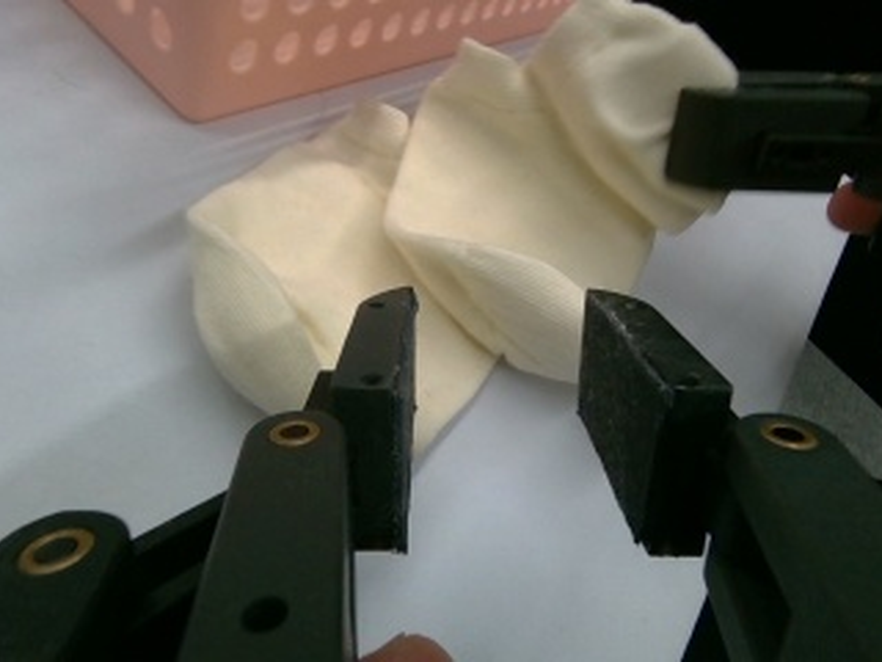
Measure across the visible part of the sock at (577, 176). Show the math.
Physical span: about 7.4 cm
Edges: (448, 70), (652, 238)
Span in the image = sqrt((652 - 448)^2 + (238 - 70)^2) = 264 px
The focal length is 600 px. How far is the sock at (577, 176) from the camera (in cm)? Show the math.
Distance from the camera = focal length * physical span / span in the image = 600 * 7.4 / 264 = 16.8 cm
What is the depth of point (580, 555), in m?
0.142
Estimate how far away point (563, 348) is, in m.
0.144
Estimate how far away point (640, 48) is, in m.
0.144
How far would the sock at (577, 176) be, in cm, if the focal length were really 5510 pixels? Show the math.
Distance from the camera = focal length * physical span / span in the image = 5510 * 7.4 / 264 = 154.4 cm
